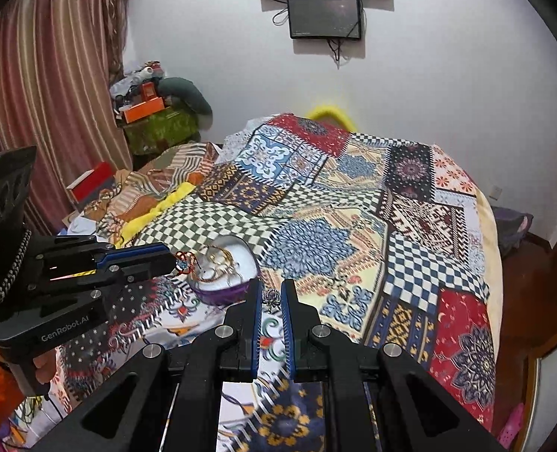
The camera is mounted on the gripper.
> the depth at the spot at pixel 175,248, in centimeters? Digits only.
36.1
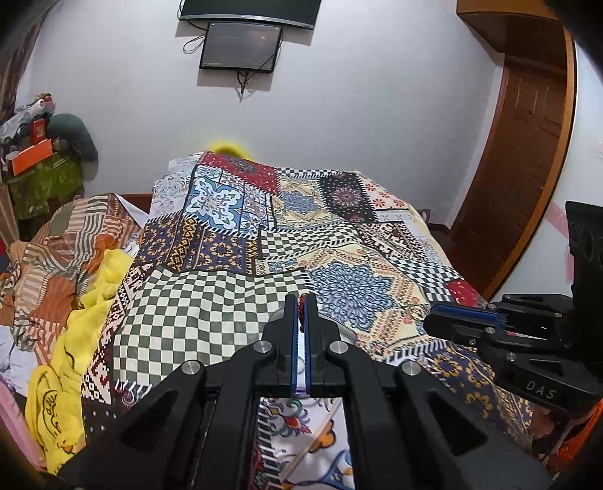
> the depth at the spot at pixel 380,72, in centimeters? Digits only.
110.5
